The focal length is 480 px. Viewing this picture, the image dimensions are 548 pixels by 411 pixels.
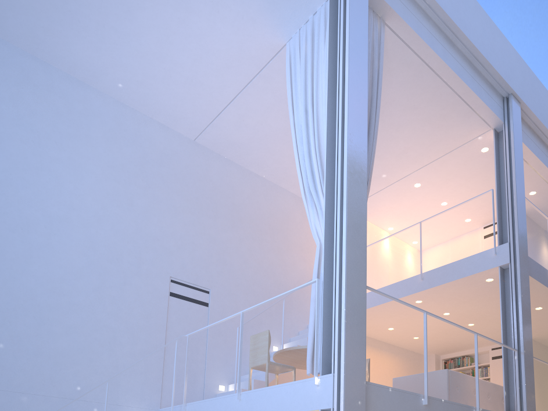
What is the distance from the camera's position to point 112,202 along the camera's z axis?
3.88 m

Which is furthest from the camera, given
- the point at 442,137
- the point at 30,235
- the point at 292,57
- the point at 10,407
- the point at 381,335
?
the point at 381,335

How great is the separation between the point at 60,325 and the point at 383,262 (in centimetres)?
355

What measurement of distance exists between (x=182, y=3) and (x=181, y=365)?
232cm

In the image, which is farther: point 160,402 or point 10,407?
point 160,402

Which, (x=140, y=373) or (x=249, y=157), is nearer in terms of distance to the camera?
(x=140, y=373)

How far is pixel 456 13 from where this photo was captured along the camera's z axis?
3978 millimetres

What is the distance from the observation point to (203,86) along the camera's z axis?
415cm

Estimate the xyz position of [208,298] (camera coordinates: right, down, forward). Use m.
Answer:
(-0.55, 0.73, 4.07)

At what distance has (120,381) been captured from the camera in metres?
3.27

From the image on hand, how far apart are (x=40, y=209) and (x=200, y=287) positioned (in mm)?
1270

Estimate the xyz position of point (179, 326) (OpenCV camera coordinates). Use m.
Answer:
(-0.76, 0.90, 3.77)

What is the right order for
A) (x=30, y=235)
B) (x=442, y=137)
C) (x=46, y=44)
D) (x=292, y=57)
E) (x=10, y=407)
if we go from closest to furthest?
(x=10, y=407), (x=30, y=235), (x=292, y=57), (x=46, y=44), (x=442, y=137)

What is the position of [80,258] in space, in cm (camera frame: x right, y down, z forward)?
(-137, 35, 352)

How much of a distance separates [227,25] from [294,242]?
194 cm

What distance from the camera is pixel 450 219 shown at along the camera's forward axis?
217 inches

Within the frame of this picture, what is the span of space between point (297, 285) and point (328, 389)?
268 cm

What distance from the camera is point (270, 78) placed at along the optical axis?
406 cm

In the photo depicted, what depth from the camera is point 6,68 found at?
12.5 feet

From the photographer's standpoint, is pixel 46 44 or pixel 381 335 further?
pixel 381 335

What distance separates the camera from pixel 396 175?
16.2 ft

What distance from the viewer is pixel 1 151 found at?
352 cm

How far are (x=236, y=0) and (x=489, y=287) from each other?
2.75m
